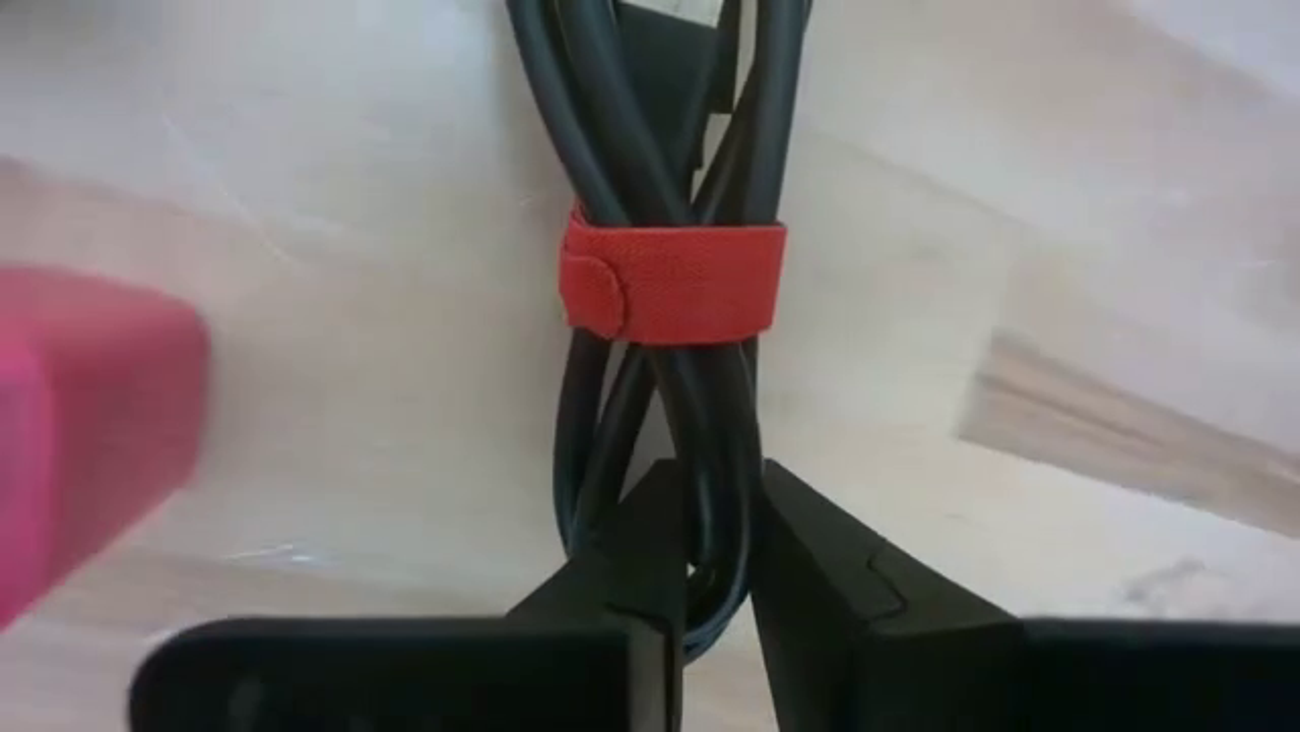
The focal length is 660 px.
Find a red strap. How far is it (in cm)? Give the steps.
Pixel: (675, 273)
Edge pixels: (559, 273), (776, 290)
Size in the image = √((776 − 559)² + (290 − 273)²) = 218 px
Actual size ≈ 2.7 cm
Distance from the camera = focal length × actual size / size in the image = 660 × 2.7 / 218 = 8.2 cm
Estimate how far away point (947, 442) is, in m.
0.14
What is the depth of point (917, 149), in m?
0.12
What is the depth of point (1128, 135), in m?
0.14
